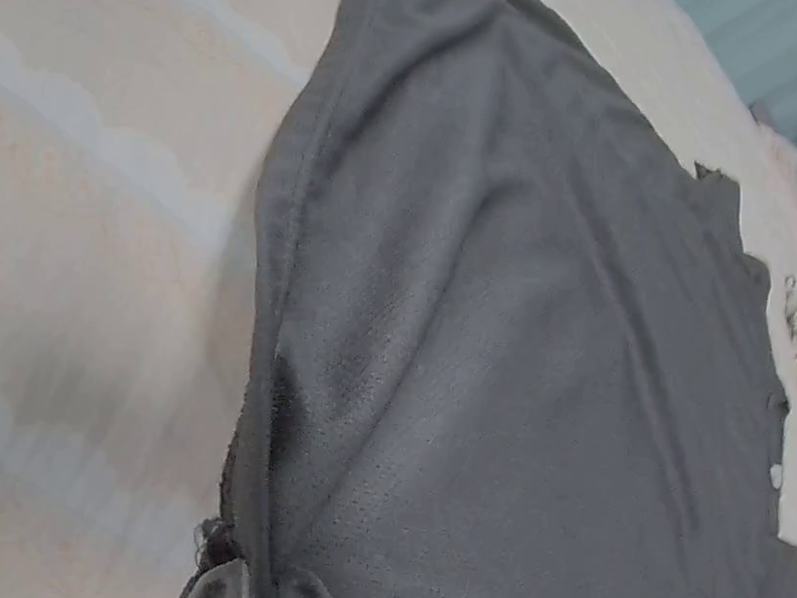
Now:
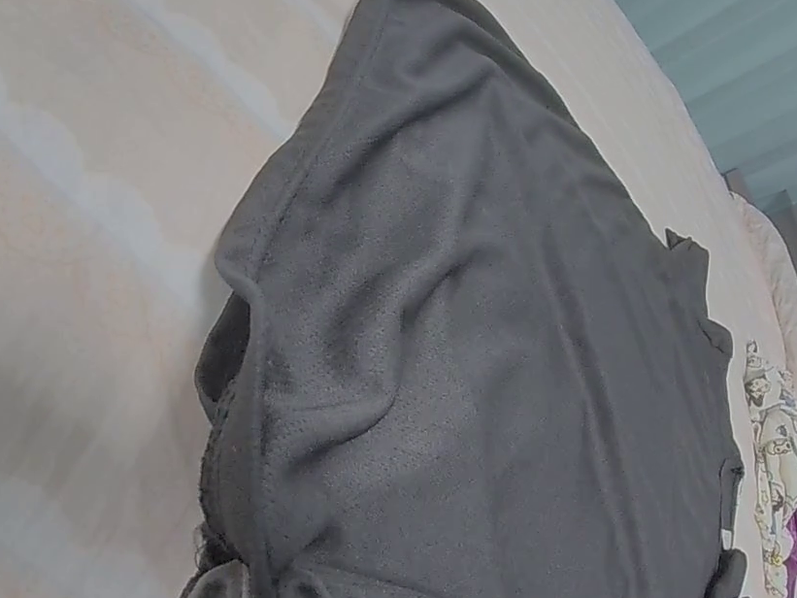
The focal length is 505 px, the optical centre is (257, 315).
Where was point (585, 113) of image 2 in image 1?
[600, 46]
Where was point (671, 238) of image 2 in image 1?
[699, 170]
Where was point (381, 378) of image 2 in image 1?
[417, 313]
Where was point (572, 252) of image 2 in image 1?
[599, 182]
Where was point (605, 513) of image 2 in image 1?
[654, 442]
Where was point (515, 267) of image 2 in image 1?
[543, 197]
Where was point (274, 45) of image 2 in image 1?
out of view
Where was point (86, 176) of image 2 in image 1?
[106, 131]
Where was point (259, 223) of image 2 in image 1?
[281, 164]
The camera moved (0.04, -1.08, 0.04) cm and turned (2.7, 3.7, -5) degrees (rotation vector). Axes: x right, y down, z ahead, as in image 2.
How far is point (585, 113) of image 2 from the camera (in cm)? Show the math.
Same point in image 1: (600, 46)
Lens distortion: too large to triangulate
Depth ≈ 40.7 cm
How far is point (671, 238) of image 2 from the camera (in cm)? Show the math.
Same point in image 1: (699, 170)
Lens distortion: too large to triangulate
Depth ≈ 44.3 cm
